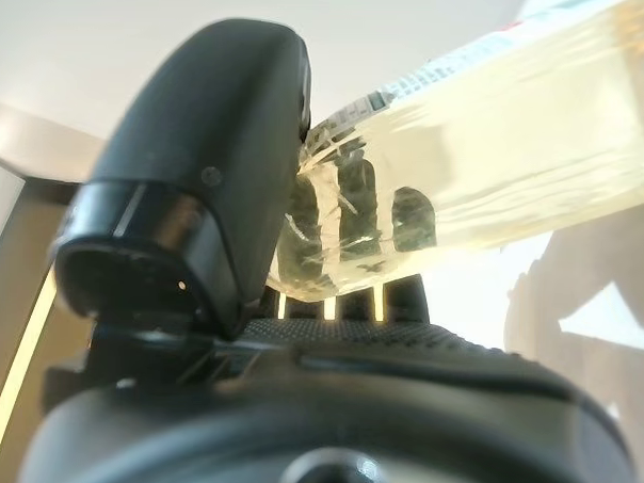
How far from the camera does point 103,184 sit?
0.152 feet

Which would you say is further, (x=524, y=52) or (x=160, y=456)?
(x=524, y=52)

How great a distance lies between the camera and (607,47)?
0.253 feet

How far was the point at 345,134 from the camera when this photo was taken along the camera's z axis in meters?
0.09

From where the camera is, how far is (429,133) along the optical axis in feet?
0.28

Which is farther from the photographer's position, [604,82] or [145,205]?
[604,82]

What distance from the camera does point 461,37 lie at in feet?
0.80

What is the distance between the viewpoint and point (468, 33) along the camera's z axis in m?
0.24

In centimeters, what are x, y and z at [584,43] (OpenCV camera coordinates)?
(6.2, -4.7, 7.8)

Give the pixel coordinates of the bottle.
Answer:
[522,161]

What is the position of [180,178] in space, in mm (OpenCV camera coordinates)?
(-21, -9, 46)

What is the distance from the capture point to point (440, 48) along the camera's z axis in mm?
255

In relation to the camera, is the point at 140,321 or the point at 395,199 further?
the point at 395,199

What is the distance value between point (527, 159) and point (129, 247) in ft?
0.29

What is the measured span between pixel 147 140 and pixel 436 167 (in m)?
0.07

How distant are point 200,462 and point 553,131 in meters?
0.10

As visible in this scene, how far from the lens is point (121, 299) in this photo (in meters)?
0.05
